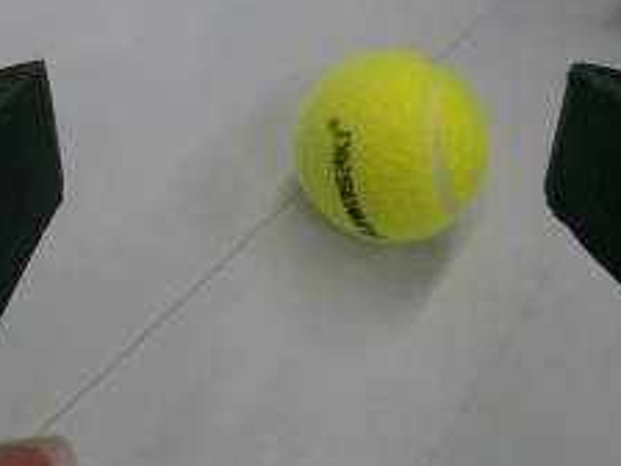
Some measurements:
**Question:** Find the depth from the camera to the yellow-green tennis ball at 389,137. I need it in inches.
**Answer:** About 7.3 inches.

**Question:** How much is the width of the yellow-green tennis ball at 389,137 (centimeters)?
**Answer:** About 6.1 centimeters.

